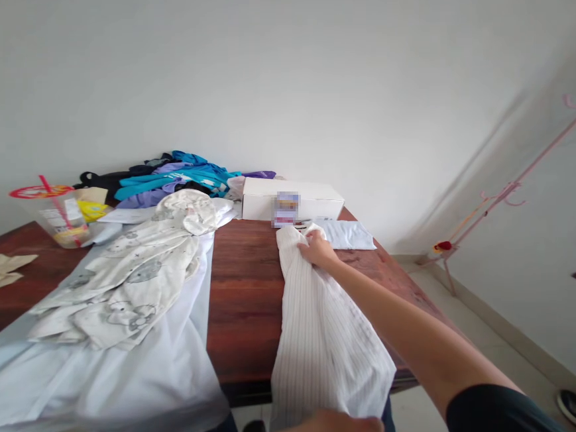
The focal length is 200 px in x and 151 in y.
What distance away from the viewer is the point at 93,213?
0.585m

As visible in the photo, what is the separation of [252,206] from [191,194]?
0.209 meters

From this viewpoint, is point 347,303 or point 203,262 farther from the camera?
point 203,262

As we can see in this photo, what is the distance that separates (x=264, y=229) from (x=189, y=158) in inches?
24.45

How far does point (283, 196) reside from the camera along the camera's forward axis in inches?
25.75

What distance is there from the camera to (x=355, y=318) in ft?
1.235

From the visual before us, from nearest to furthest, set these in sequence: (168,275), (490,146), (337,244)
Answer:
1. (168,275)
2. (337,244)
3. (490,146)

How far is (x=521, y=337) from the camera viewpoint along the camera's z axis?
1.160 metres

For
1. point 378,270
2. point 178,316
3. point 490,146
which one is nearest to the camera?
point 178,316

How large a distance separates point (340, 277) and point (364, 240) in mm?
276

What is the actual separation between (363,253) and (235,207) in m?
0.487

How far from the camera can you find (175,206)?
628 millimetres

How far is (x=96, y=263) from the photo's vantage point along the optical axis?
407 millimetres

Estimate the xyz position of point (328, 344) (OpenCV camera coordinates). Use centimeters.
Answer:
(6.6, 27.0, 32.0)

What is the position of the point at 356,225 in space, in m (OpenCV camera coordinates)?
(0.226, 0.042, 0.666)

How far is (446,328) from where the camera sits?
0.250 meters

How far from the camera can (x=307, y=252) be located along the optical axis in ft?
1.603

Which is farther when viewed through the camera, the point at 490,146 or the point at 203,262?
the point at 490,146

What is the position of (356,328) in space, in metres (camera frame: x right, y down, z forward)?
(0.122, 0.265, 0.358)

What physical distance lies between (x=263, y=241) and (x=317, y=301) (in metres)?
0.273

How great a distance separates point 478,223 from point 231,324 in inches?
58.28

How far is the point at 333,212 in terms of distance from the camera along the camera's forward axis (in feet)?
2.426

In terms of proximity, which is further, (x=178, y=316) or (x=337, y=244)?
(x=337, y=244)
